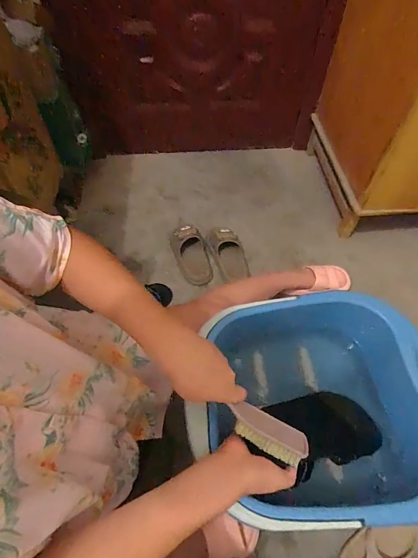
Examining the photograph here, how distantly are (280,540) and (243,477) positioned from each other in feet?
1.672

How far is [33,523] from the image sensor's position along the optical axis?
0.969 feet

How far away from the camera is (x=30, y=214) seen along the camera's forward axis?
0.358 m

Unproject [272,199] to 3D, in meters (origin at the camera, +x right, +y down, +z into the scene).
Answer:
(0.248, -0.309, 1.288)

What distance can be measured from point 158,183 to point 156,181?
1.8 centimetres

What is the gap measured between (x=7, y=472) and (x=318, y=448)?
1.426 ft

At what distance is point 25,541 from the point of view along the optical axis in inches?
11.36

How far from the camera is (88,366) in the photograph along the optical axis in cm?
41.0

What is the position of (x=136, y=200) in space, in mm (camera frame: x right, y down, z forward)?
(-282, -305, 1279)

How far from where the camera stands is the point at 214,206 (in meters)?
1.329

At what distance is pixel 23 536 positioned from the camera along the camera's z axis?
28.6 cm

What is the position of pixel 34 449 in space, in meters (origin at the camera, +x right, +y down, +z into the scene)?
(-0.186, 0.182, 0.351)

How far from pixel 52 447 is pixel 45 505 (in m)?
0.069

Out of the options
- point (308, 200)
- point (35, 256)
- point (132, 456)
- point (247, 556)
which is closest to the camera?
point (35, 256)

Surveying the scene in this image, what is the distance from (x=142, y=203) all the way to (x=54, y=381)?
3.263 feet

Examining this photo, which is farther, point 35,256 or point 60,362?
point 60,362

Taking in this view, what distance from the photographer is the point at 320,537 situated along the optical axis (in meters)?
0.727

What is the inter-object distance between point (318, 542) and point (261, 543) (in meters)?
0.123

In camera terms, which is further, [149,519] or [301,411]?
[301,411]

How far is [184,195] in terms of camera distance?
4.408 feet

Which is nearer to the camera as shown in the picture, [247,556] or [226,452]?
[226,452]

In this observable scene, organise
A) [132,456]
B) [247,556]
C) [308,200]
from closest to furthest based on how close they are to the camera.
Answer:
[132,456]
[247,556]
[308,200]

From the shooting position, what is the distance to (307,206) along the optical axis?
1.226 m
